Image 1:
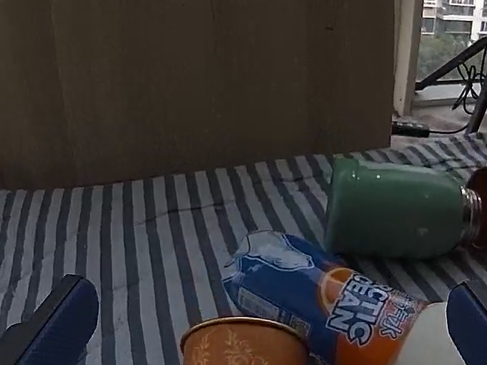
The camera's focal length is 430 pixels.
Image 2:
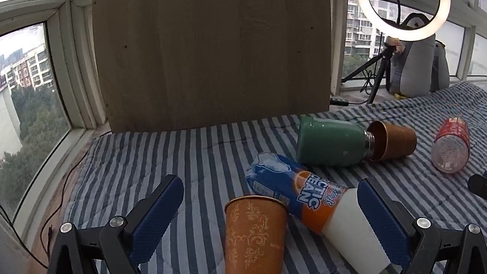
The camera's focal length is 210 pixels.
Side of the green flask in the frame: right.
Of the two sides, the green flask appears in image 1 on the right.
